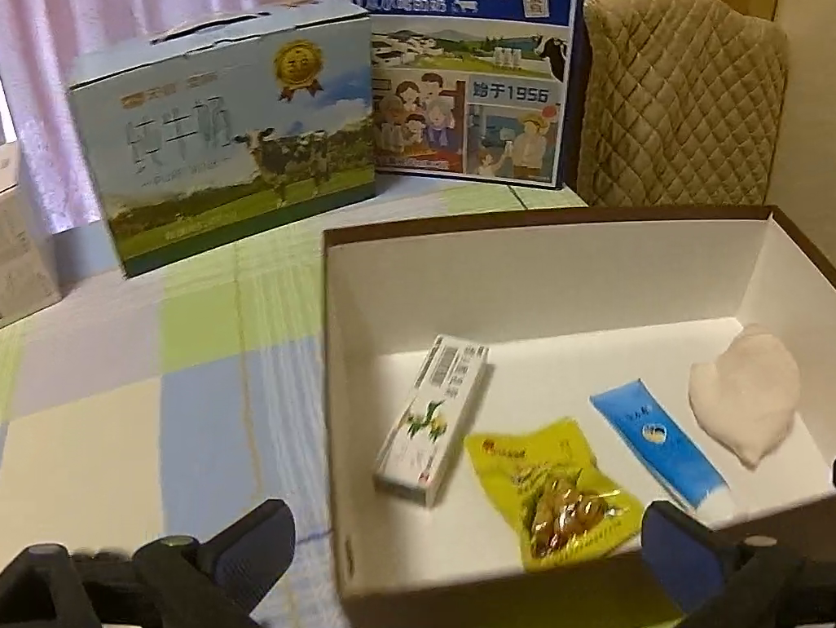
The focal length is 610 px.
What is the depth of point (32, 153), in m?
1.134
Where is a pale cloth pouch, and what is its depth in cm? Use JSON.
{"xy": [746, 401], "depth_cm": 39.4}
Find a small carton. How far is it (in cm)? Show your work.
Pixel: (432, 419)
Edge pixels: (406, 407), (464, 430)
Size in pixels = sqrt((464 - 406)**2 + (430 - 407)**2) = 62 px
Actual size ~ 4.0 cm
Distance = focal length * actual size / size in pixels = 610 * 4.0 / 62 = 39.4 cm
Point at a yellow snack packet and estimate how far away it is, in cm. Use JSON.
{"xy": [555, 491], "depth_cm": 36.1}
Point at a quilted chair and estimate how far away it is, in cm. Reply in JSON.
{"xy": [681, 103], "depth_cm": 75.3}
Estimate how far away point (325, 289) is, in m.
0.340
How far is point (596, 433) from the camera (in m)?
0.414
